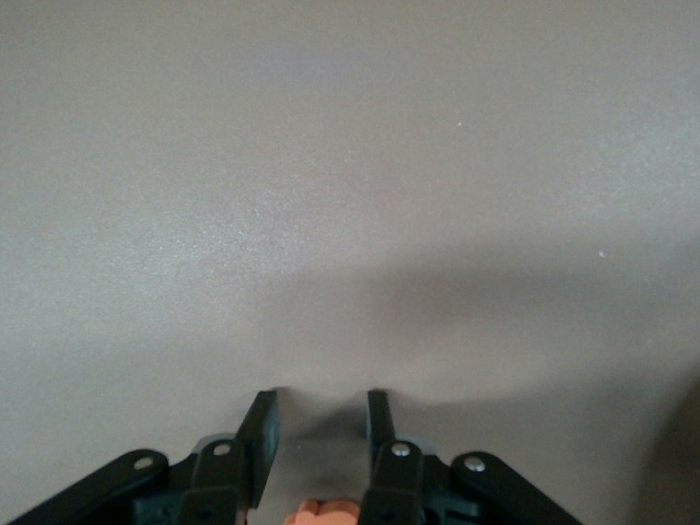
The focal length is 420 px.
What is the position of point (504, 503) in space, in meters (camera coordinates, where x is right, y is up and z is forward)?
(0.034, -0.054, 0.094)

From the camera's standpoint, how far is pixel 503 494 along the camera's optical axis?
0.097 meters

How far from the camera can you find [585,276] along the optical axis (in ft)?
0.502

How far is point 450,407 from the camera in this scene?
0.156 metres

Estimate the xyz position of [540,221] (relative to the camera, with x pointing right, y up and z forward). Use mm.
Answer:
(69, 16, 154)

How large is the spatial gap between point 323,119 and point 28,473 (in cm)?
18.3

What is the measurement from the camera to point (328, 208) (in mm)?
161

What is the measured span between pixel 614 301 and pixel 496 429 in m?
0.063

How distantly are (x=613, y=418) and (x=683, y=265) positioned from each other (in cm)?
6.1

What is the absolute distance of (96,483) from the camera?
0.099 metres

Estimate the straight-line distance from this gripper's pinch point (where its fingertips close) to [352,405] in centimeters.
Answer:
1.4

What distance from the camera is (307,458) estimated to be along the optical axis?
0.160 meters

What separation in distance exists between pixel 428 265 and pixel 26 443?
175mm

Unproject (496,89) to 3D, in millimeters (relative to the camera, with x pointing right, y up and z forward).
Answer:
(53, 65, 156)

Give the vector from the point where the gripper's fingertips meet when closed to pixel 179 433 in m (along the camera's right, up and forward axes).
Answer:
(-0.057, -0.006, 0.000)

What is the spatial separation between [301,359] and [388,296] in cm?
4.1

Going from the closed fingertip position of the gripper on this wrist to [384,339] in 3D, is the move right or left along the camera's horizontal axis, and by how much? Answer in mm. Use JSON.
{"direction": "right", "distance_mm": 23}

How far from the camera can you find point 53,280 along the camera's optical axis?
0.169m

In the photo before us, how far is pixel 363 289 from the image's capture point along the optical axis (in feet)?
0.523

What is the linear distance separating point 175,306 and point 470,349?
0.374 ft

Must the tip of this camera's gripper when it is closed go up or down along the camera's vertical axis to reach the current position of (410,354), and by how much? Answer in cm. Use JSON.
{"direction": "up", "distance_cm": 2.6}

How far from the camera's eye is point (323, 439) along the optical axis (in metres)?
0.160
